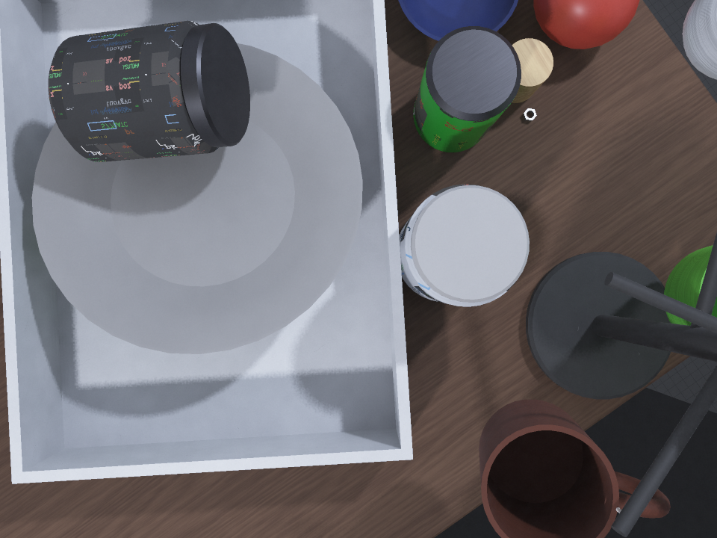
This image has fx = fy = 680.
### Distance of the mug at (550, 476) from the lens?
44.9 cm

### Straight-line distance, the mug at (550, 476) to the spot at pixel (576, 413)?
14.7 cm

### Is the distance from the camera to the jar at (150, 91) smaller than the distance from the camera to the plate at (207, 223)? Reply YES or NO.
YES

